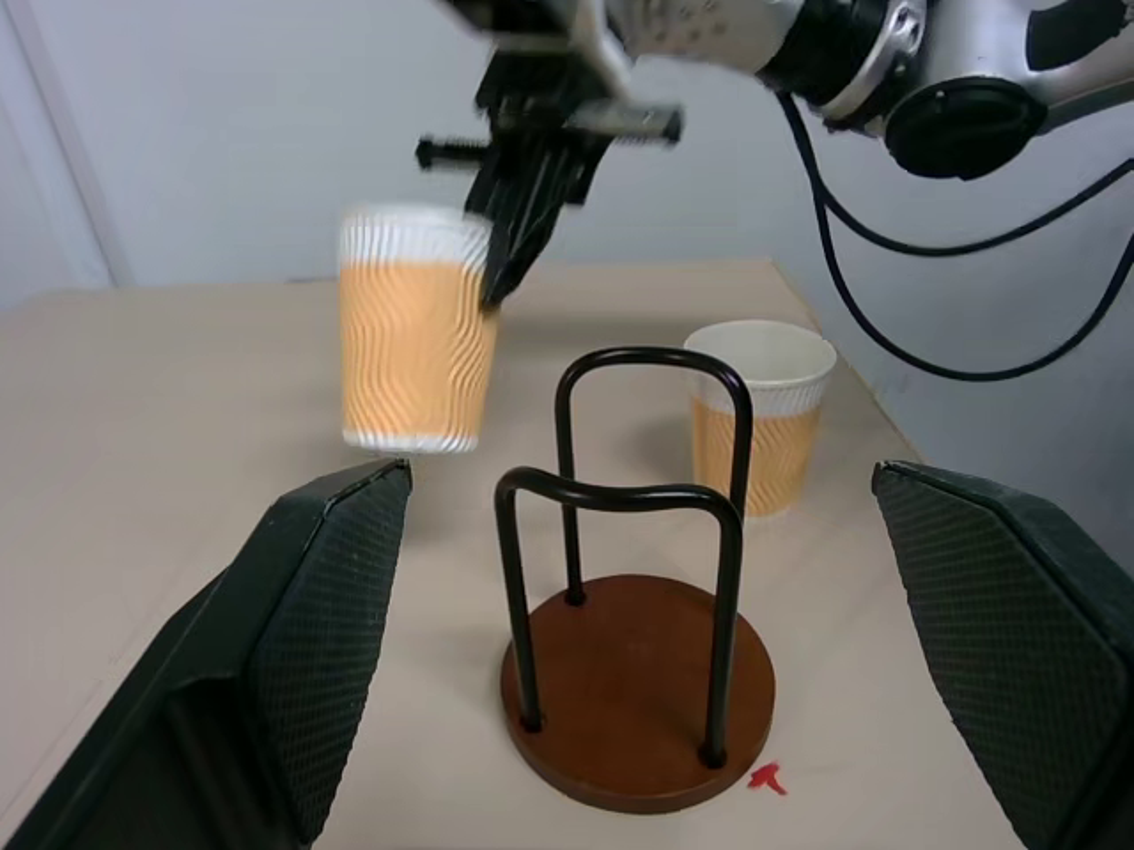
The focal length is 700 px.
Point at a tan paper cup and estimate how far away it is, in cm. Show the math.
Pixel: (419, 340)
Edge pixels: (419, 208), (419, 452)
Apparent size = 452 - 208 = 244 px
Physical size: about 9.8 cm
Distance = focal length * physical size / apparent size = 700 * 9.8 / 244 = 28.1 cm
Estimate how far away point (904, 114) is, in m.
0.328
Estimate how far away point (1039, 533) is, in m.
0.072
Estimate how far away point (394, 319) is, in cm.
28.0
